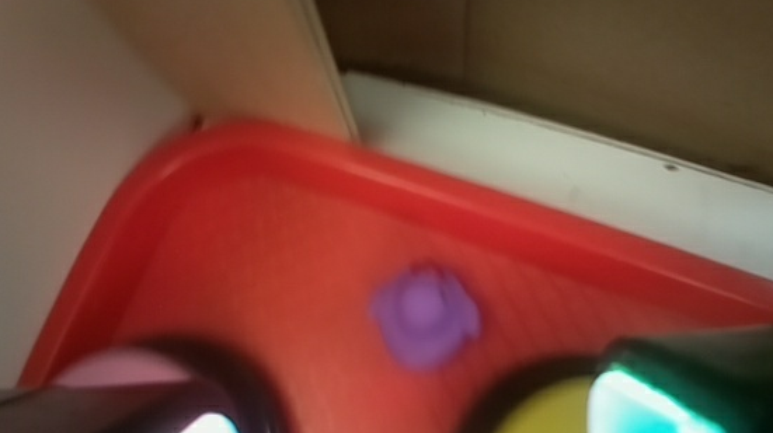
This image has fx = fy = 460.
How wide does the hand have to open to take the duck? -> 30 mm
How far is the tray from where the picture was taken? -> Looks like 167 mm.
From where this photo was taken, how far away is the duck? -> Depth: 138 mm.
